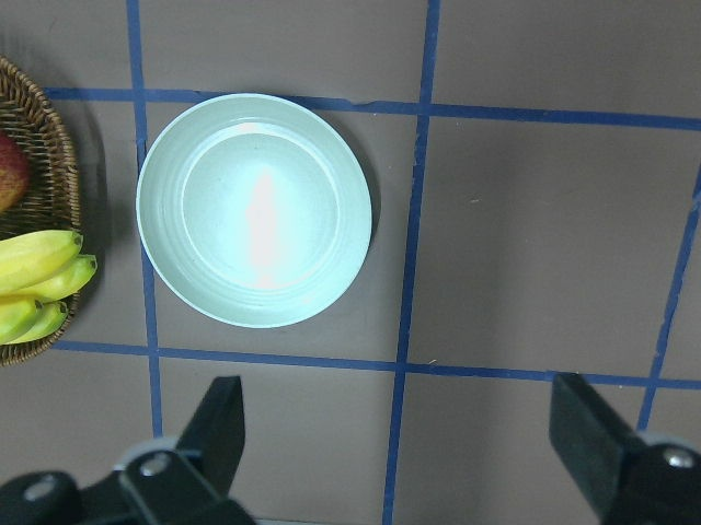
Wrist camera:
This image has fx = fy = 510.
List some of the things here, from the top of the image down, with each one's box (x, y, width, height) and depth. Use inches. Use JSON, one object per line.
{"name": "brown wicker basket", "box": [0, 55, 81, 311], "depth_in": 17.5}
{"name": "light green plate", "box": [137, 94, 234, 234], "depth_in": 17.7}
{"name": "red apple", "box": [0, 130, 30, 82], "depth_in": 16.0}
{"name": "yellow banana bunch", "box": [0, 230, 96, 115], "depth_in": 14.8}

